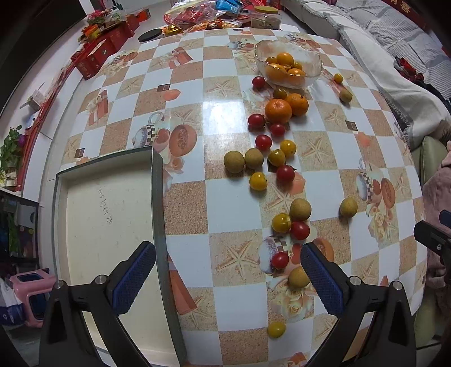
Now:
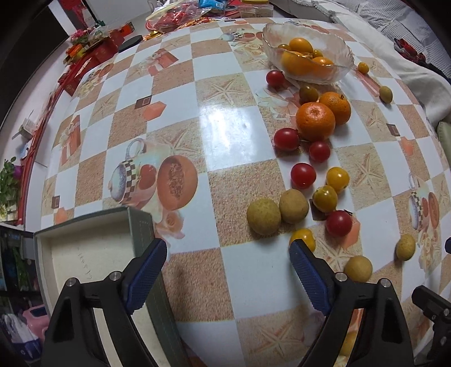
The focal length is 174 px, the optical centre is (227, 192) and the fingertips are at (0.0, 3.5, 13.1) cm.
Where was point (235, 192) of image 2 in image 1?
[219, 149]
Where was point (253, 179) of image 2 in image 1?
[231, 142]
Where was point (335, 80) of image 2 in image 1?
[305, 86]
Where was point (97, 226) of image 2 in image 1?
[119, 166]
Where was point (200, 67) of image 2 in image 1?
[207, 68]
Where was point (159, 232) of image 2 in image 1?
[166, 170]
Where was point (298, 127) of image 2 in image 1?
[265, 114]
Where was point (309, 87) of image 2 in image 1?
[281, 89]
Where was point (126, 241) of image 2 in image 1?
[145, 174]
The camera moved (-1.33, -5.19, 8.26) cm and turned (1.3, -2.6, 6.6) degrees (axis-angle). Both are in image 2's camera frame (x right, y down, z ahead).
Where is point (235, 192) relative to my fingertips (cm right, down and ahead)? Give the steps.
Same point in image 1: (219, 149)
Lens distortion: small
Corrected for the turn = (219, 149) rotated by (-1.3, 2.6, -6.6) degrees = (222, 154)
Shift in y = 154 − 192 = -38 px
Pixels from centre = 154 − 192 = -38 px
Depth = (focal length × move down − pixels from centre × move ahead) ÷ shift = (174 × (-5.19) − (-38) × 8.26) ÷ (-38) = (-903.06 − (-313.88)) ÷ (-38) = -589.18 ÷ (-38) = 15.5 cm
Right of the camera = (x − centre x) × depth ÷ focal length = (235 − 227) × 15.5 ÷ 174 = 0.7 cm
Down from the camera = (y − centre y) × depth ÷ focal length = (192 − 192) × 15.5 ÷ 174 = 0.0 cm
From the fingertips = (right, down, depth) − fingertips = (0.7, 0.0, 15.5) − (0.0, 3.5, 13.1) = (0.7, -3.5, 2.4) cm
Between the fingers? no
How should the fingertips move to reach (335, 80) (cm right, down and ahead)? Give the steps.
Same point in image 1: (305, 86)
Lens distortion: too large to triangulate
Estimated depth ≈ 15.0 cm
Right of the camera ≈ 13.4 cm
Down from the camera ≈ -13.8 cm
From the fingertips = (right, down, depth) − fingertips = (13.4, -13.8, 15.0) − (0.0, 3.5, 13.1) = (13.4, -17.3, 1.9) cm
Between the fingers? no
